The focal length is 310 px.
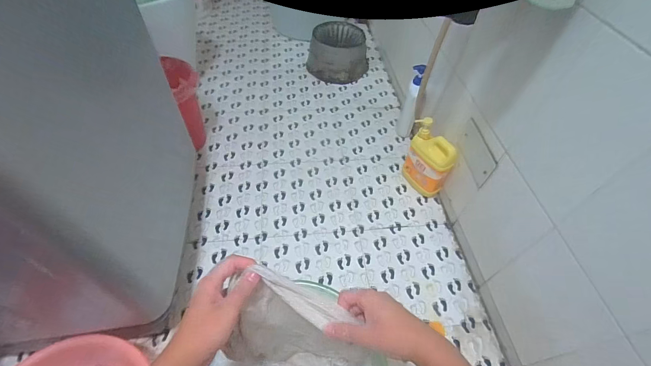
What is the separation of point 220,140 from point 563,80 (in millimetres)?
1044

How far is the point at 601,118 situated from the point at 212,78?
1367 mm

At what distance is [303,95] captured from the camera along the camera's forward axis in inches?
54.78

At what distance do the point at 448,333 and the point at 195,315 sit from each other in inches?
27.20

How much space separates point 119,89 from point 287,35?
1251mm

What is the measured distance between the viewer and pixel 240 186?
1070 millimetres

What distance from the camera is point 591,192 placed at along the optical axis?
53.1 cm

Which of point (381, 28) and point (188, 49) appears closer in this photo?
point (188, 49)

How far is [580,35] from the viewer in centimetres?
52.3

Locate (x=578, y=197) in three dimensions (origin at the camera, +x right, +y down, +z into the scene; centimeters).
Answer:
(45.1, 2.7, 55.9)

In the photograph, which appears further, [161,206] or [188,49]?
[188,49]

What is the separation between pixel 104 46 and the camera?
0.549m

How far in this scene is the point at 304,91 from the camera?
4.613ft

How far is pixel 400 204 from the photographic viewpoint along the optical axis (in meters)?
1.043

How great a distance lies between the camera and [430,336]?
0.348 m

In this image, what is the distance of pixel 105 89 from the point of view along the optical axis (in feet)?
1.855

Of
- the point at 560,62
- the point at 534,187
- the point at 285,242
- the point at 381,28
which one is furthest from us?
the point at 381,28

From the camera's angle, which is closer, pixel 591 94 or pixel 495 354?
pixel 591 94

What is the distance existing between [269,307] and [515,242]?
59.2 centimetres

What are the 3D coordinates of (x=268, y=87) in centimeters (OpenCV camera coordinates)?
(-25.6, -43.1, 140.9)

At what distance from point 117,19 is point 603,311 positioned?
97.8 cm

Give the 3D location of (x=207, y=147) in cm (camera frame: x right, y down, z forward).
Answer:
(-43.9, -13.1, 116.7)

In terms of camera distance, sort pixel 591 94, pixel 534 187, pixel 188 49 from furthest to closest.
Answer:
pixel 188 49 → pixel 534 187 → pixel 591 94
